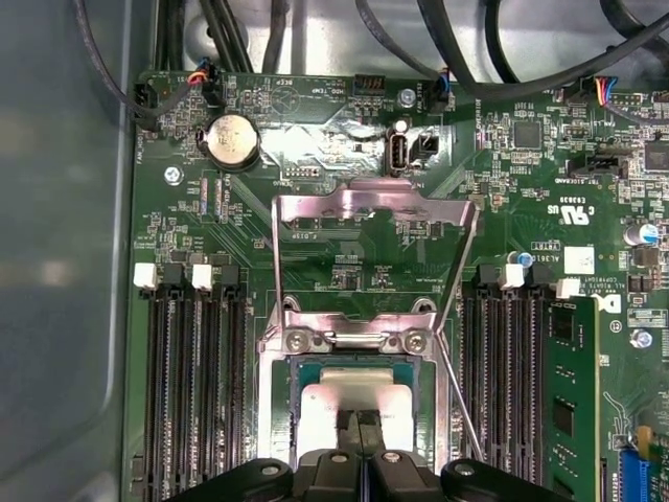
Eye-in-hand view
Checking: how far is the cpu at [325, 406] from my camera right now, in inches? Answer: ~6.2 inches.
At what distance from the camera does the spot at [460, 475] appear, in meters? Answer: ~0.097 meters.
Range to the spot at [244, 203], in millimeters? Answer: ~168 millimeters.
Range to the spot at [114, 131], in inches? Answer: ~6.1 inches.
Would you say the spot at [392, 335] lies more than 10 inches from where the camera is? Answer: No.
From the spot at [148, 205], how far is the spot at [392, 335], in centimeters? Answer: ~11.0 centimeters.
